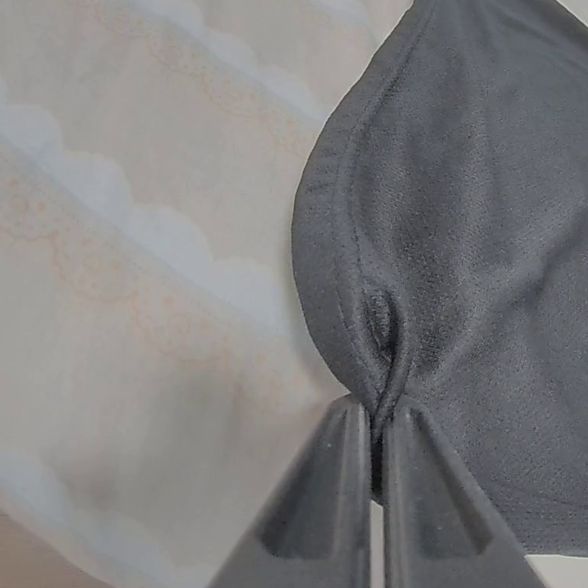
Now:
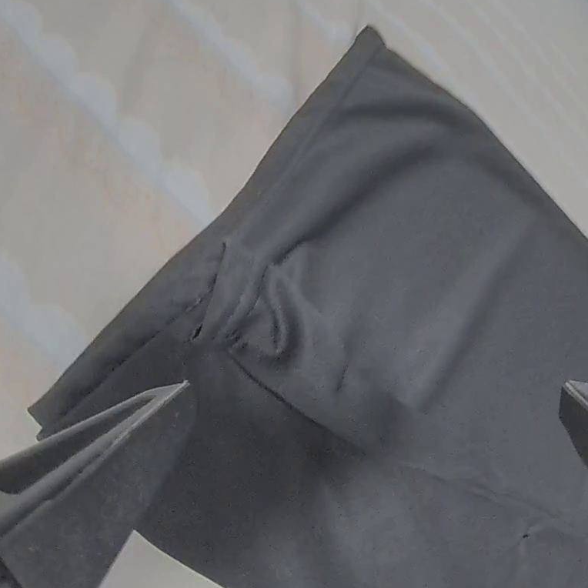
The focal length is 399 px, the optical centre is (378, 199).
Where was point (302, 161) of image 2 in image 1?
[397, 64]
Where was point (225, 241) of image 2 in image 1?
[344, 132]
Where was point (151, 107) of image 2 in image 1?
[237, 23]
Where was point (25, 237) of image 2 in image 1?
[119, 138]
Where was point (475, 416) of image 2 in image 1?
out of view
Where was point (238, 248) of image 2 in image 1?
[359, 138]
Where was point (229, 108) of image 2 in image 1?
[314, 25]
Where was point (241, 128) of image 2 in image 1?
[330, 40]
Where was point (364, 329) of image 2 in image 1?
[504, 215]
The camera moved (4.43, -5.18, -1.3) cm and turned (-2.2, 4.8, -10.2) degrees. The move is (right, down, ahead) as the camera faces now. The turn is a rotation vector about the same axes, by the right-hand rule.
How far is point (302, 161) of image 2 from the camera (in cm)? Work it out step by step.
Same point in image 1: (397, 64)
Lens distortion: small
Without the rotation = (397, 64) rotated by (2.2, -4.8, 10.2) degrees = (389, 50)
Shift in y = 50 - 161 = -111 px
Pixels from centre = 50 - 199 = -149 px
Depth = (focal length * move down - pixels from centre * move ahead) / shift = (399 * (-5.18) - (-149) * (-1.3)) / (-111) = (-2066.82 - 193.7) / (-111) = -2260.52 / (-111) = 20.4 cm
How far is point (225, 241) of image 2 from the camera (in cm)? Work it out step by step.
Same point in image 1: (344, 132)
Lens distortion: too large to triangulate
Depth by eye ~ 16.2 cm
